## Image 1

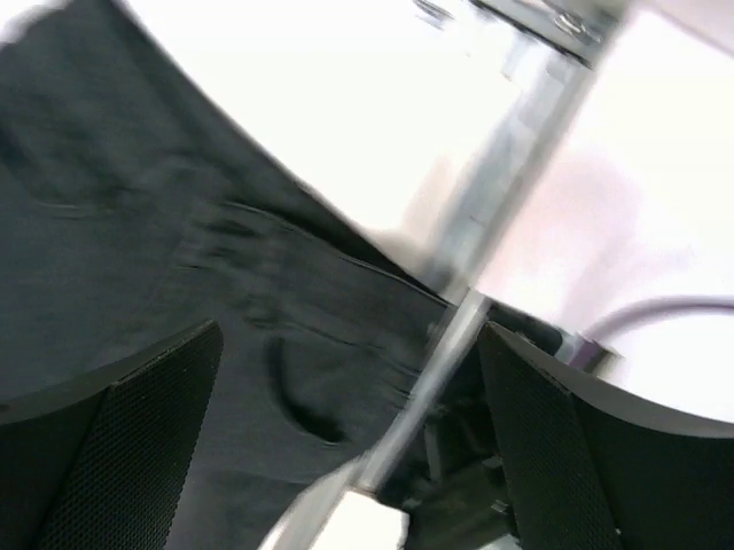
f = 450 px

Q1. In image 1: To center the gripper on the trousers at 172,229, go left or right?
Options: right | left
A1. left

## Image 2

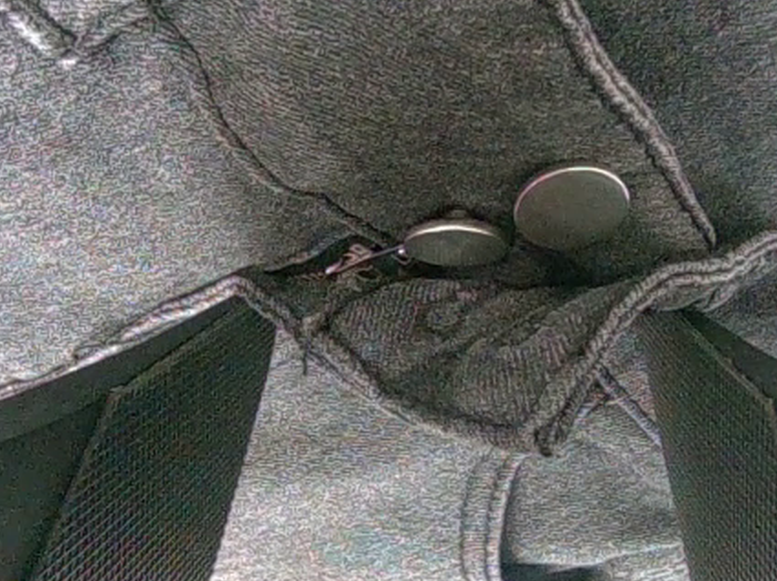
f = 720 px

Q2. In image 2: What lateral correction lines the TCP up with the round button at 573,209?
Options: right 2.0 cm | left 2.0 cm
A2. right 2.0 cm

